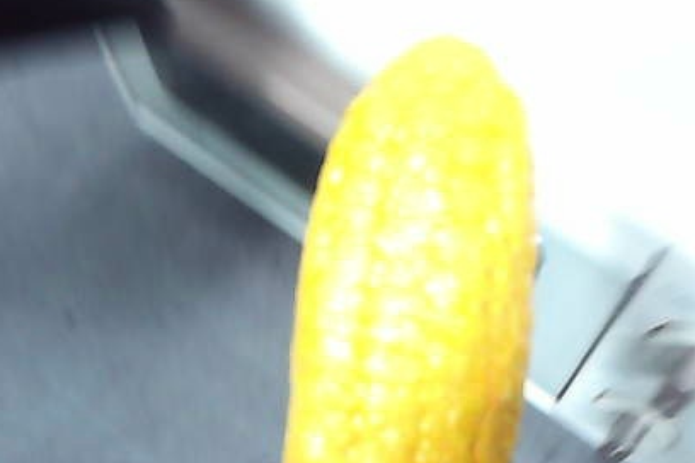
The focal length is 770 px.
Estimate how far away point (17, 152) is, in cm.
48.2
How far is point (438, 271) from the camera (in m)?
0.092
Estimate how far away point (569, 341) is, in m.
0.320
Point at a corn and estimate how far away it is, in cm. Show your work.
Pixel: (406, 377)
Opposite edges: (290, 387), (521, 409)
Size in pixels = sqrt((521 - 290)^2 + (409 - 387)^2) = 232 px
Actual size ≈ 3.0 cm
Depth = focal length * actual size / size in pixels = 770 * 3.0 / 232 = 10.0 cm
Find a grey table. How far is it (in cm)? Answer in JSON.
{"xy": [33, 344], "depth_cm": 43.3}
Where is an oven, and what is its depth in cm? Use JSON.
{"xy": [678, 138], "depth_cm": 24.2}
